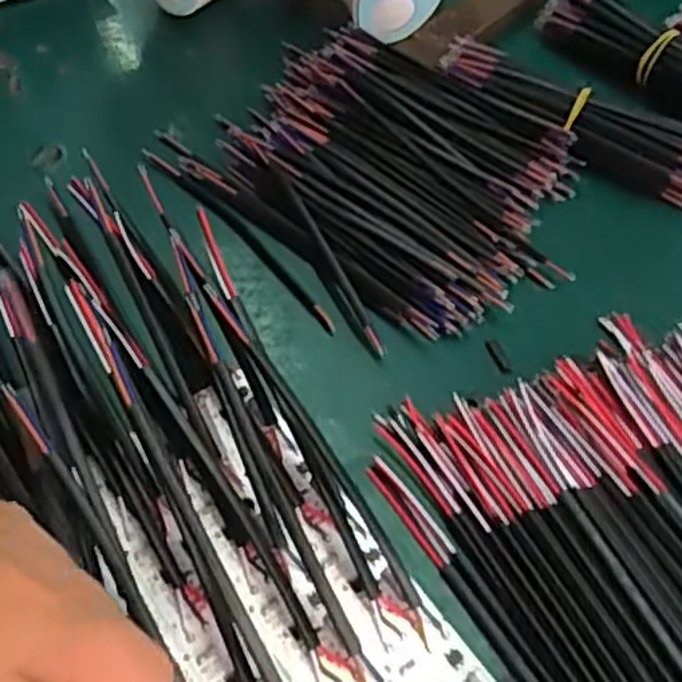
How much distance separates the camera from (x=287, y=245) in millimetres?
377

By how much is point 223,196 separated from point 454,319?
127 mm

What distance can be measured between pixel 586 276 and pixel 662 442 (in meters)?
0.090

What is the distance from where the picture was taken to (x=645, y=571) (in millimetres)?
296

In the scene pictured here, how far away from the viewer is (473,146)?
0.416 meters

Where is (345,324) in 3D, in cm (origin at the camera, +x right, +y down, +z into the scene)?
(0.0, -0.9, 35.8)

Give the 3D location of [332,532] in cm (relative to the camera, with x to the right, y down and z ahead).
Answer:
(-0.5, 6.6, 30.6)

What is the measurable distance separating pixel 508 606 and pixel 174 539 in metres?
0.116

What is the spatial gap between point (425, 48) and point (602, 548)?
0.304m

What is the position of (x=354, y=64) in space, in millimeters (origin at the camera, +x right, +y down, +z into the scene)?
(7, -157, 439)

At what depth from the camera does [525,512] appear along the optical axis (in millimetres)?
307

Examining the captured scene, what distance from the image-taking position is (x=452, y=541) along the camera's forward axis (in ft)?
1.006

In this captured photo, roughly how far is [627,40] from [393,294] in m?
0.244

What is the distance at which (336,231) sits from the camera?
0.379 meters

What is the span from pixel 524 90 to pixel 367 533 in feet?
0.817

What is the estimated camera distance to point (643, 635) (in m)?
0.285

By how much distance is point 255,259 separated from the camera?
0.375 m

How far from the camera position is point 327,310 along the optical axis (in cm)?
35.9
